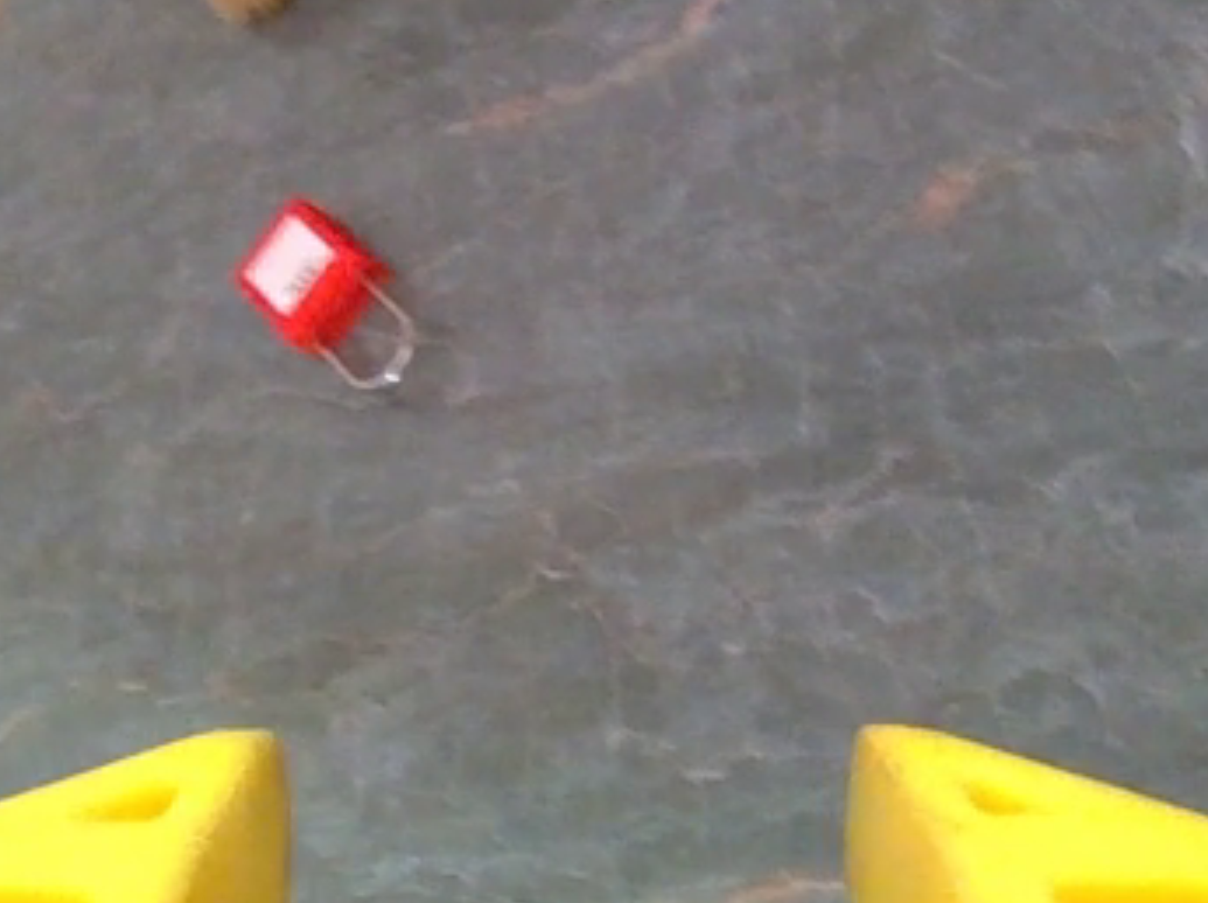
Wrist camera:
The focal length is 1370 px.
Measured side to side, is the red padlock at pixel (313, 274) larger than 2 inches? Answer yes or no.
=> no
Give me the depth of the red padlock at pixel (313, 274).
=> 46.0 centimetres
